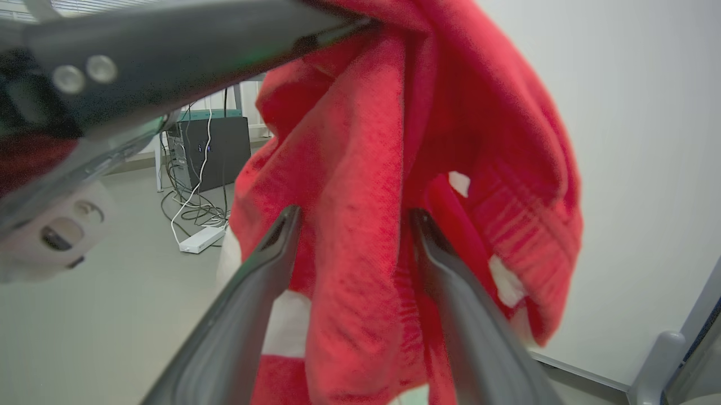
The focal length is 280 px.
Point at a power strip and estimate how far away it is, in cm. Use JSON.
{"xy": [194, 245], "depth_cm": 115.2}
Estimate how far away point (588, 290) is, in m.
0.538
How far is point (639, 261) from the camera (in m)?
0.481
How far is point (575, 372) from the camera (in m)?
0.594
